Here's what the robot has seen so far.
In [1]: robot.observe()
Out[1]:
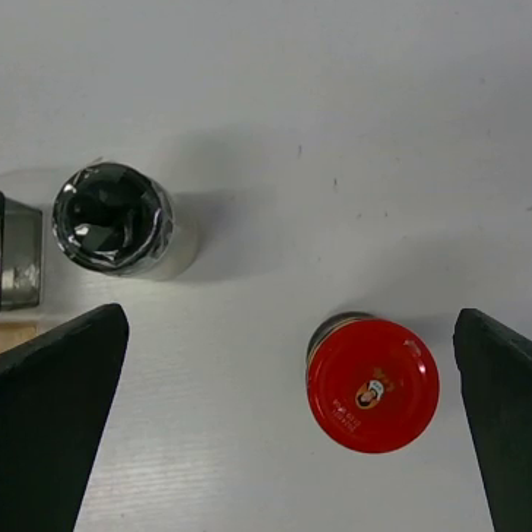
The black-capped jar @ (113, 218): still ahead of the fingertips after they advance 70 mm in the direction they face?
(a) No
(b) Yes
(b)
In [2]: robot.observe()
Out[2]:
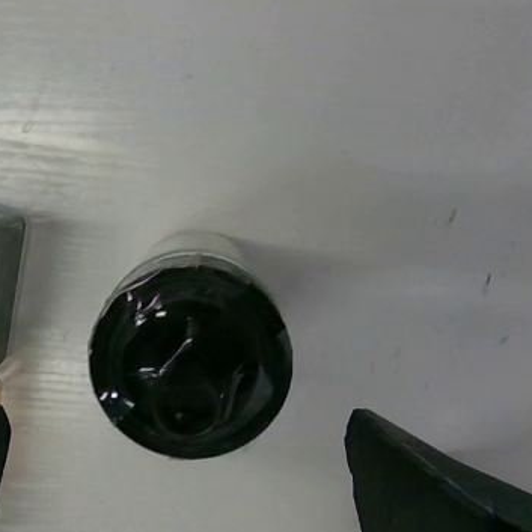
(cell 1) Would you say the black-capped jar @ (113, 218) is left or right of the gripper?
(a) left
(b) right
(a)
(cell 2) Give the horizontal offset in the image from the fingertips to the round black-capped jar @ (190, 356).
right: 4 mm
